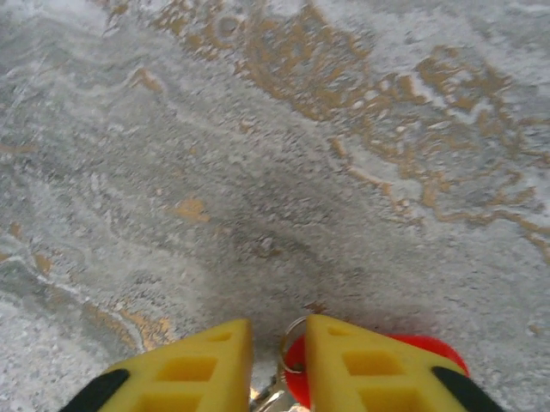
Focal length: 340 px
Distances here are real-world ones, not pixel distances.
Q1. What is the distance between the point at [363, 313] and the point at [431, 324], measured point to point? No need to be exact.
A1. ~20 mm

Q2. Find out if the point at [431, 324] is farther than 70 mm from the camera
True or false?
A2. True.

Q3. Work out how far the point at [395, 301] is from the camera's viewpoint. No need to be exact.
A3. Looks like 97 mm.

